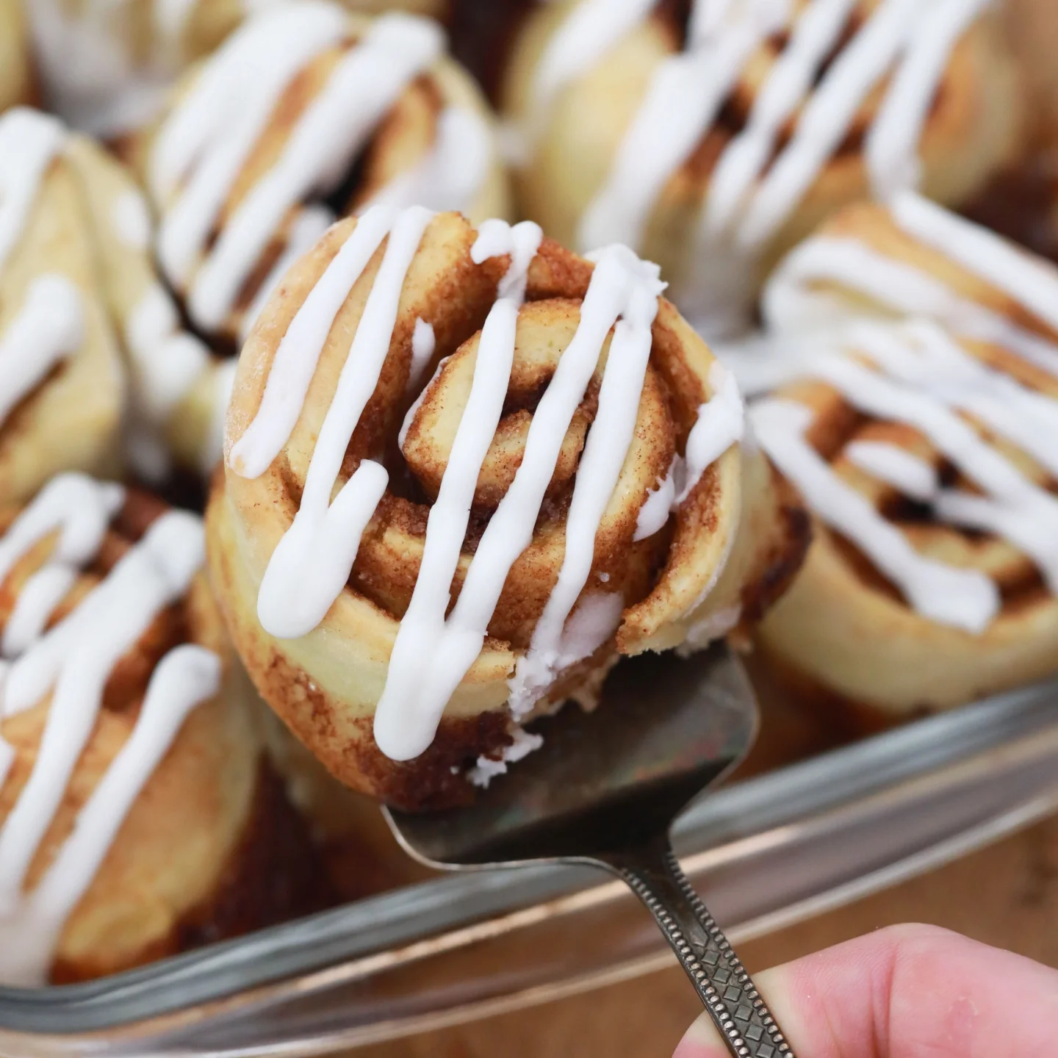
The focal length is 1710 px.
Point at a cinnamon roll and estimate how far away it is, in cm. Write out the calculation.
Pixel: (477, 494)
Endpoints: (261, 689), (676, 312)
Apparent size = √((676 − 261)² + (689 − 312)²) = 561 px
True size ≈ 7.0 cm
Distance = focal length × true size / apparent size = 1710 × 7.0 / 561 = 21.3 cm
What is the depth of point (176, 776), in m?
0.252
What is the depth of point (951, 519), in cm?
28.1
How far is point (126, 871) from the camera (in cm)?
24.7
